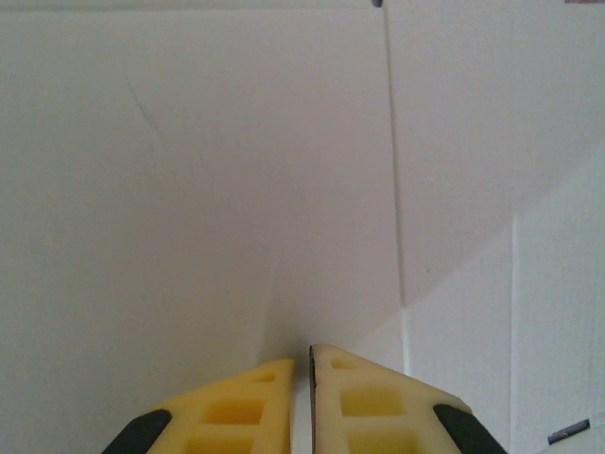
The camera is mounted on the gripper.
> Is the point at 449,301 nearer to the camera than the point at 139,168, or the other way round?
point at 139,168
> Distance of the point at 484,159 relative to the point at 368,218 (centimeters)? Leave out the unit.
3.9
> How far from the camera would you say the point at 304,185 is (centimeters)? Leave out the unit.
9.0
